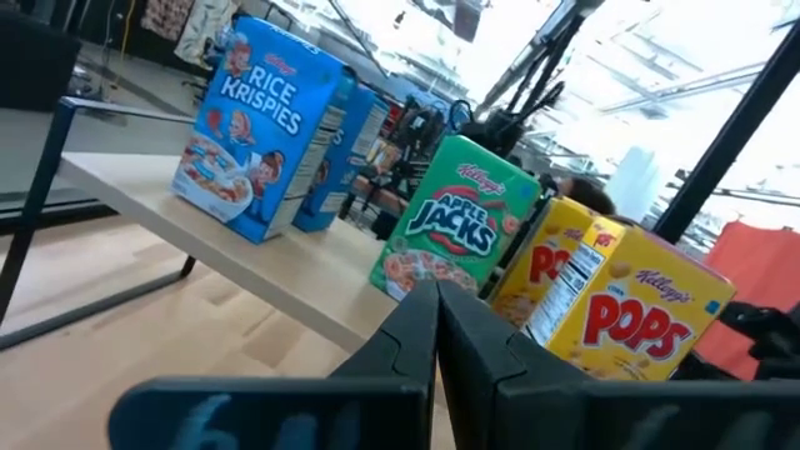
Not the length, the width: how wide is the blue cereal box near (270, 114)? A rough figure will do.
Approximately 80 mm
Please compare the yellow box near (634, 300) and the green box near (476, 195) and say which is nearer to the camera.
The yellow box
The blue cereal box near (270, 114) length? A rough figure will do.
Approximately 123 mm
